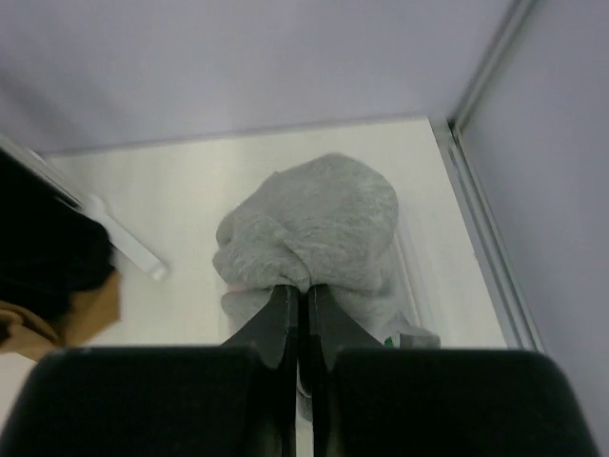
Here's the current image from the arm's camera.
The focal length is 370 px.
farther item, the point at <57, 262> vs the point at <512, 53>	the point at <512, 53>
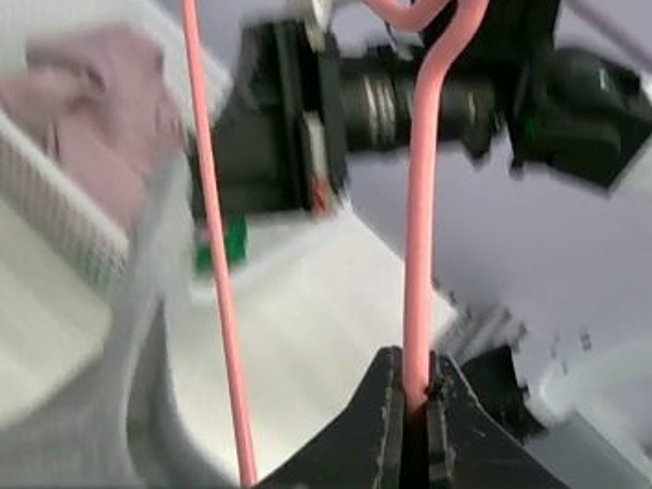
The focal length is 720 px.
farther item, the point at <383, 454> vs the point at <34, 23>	the point at <34, 23>
